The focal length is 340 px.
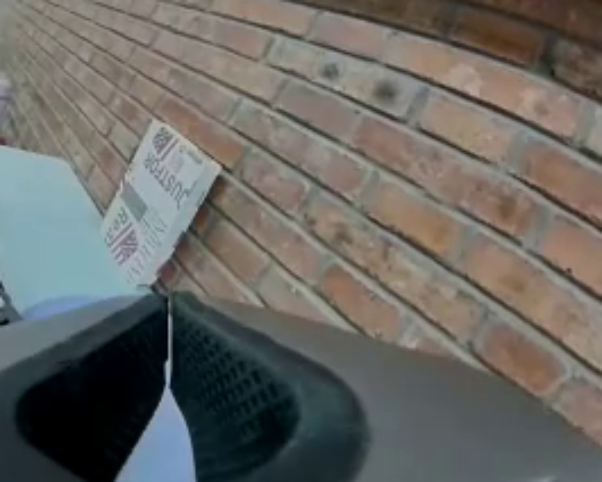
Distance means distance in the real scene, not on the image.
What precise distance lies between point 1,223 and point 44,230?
8.5cm

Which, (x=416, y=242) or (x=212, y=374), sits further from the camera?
(x=416, y=242)

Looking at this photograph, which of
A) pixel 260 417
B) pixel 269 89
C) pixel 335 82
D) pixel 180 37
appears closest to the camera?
pixel 260 417

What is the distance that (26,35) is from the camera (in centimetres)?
106.9

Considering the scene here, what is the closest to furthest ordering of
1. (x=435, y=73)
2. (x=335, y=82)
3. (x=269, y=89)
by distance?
(x=435, y=73) < (x=335, y=82) < (x=269, y=89)

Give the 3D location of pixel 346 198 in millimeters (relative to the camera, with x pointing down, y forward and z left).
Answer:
(-55, 490, -62)

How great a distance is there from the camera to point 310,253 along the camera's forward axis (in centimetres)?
51.4

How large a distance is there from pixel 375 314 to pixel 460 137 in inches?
9.44

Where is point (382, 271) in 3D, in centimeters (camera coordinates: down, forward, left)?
(4.0, 47.7, -10.3)

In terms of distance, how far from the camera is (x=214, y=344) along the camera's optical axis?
10.0 centimetres

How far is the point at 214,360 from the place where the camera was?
100mm

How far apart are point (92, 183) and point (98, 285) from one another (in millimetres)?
354

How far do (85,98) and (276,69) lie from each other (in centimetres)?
63.6

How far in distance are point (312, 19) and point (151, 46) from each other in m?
0.424

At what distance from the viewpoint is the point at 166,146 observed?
57.1 centimetres

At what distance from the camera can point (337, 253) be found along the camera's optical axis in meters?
0.499

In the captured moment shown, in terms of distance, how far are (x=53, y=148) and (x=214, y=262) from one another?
28.73 inches

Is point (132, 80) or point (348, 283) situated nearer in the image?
point (348, 283)

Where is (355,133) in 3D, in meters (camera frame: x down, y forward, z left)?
(-0.143, 0.480, -0.080)

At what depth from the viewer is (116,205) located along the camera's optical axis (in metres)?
0.623

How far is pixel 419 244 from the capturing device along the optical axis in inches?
18.07

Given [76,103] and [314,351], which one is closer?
[314,351]

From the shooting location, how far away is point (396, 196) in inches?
18.33
